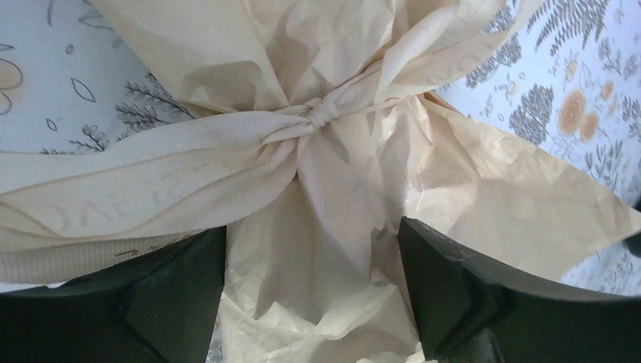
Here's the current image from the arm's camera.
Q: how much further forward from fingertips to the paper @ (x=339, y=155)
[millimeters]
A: Around 14 mm forward.
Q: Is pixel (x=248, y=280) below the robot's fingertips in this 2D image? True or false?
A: True.
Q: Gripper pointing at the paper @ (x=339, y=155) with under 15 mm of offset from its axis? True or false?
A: False.
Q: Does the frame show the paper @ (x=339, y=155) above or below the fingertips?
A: The paper @ (x=339, y=155) appears above the fingertips in the frame.
